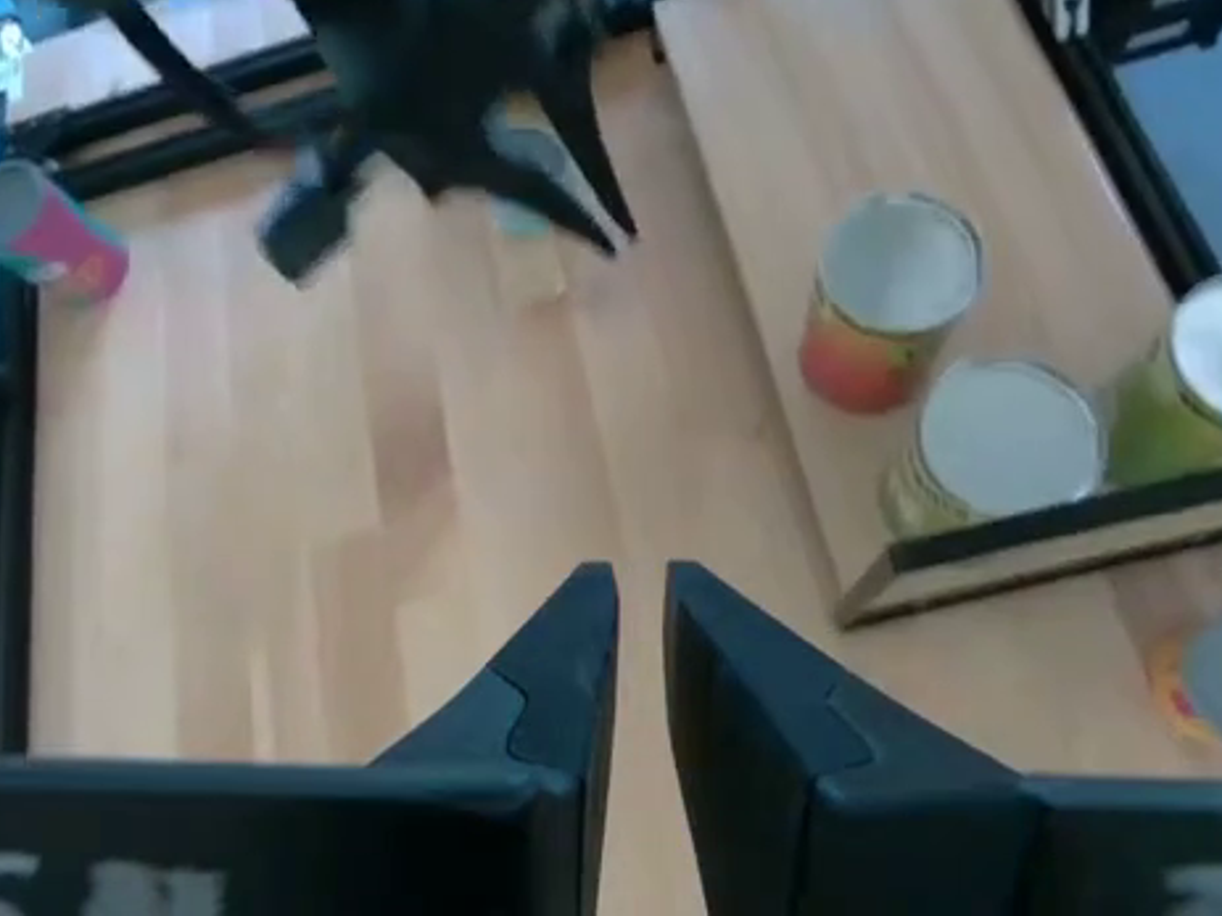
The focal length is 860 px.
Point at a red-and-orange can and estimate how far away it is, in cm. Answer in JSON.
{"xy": [898, 283], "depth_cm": 35.8}
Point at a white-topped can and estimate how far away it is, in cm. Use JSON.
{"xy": [1004, 458], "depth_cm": 32.8}
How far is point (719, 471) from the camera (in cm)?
48.8
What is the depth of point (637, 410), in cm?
50.9
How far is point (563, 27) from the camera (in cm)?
25.8
